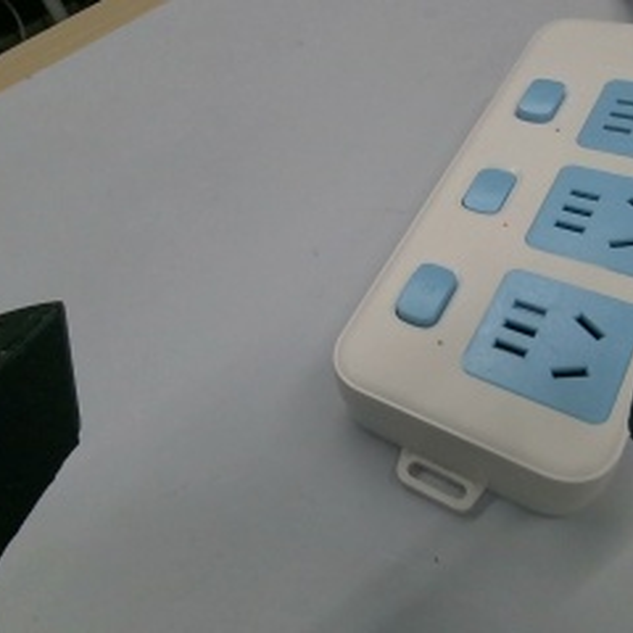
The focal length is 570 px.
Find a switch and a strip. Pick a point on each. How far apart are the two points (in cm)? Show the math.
Switch: at (425, 291), depth ≈ 15.0 cm
Strip: at (544, 249), depth ≈ 15.2 cm
Difference in the image plane ≈ 3.4 cm
Depth difference = 15.2 − 15.0 = 0.2 cm
Total distance = √(difference in the image plane² + depth difference²) = √(3.4² + 0.2²) = 3.4 cm
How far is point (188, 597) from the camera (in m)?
0.149
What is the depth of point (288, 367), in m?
0.183
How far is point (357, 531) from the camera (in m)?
0.150
